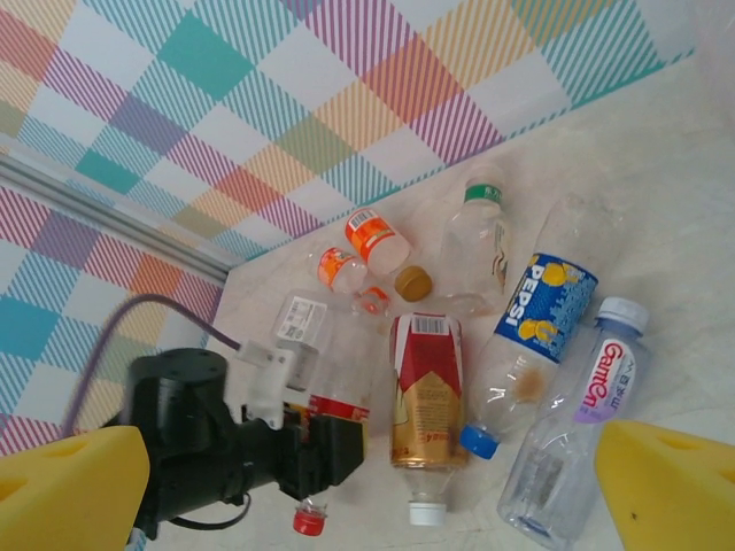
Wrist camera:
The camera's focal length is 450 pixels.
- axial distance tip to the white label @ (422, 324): 29.5 centimeters
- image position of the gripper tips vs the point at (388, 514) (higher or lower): higher
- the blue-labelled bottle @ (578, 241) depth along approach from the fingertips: 28.1 centimeters
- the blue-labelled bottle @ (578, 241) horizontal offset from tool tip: 17.7 centimeters to the right
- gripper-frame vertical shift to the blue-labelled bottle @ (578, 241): 6.6 centimeters down
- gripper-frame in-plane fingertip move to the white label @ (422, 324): 5.3 centimeters to the right / 15.5 centimeters down
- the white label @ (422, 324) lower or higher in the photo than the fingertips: higher
